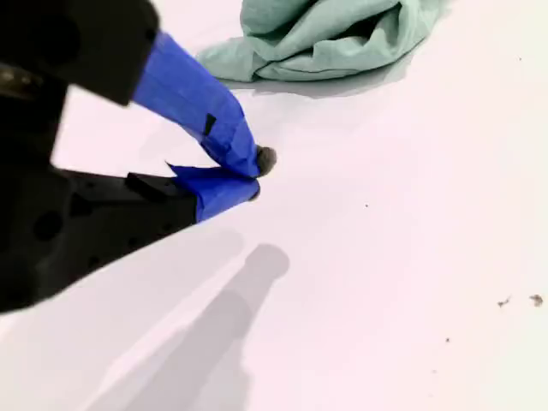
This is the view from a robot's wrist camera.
0.12m: is pixel x=519, y=365 farther than that from the camera? Return a boolean. -> false
Quick sanity check: pixel x=443, y=349 more than 0.034m out from the camera? Return a boolean. -> true
what is distance of pixel x=520, y=364 to the camera
Use metres. Just the number. -> 0.076
Pixel x=425, y=342 is how far from the camera, in metres? Just the number. -> 0.084
Between pixel x=439, y=330 and pixel x=378, y=45, which is nearer the lens? -> pixel x=439, y=330
Estimate the camera's range to pixel x=333, y=68. Use metres. Just the number. -> 0.157
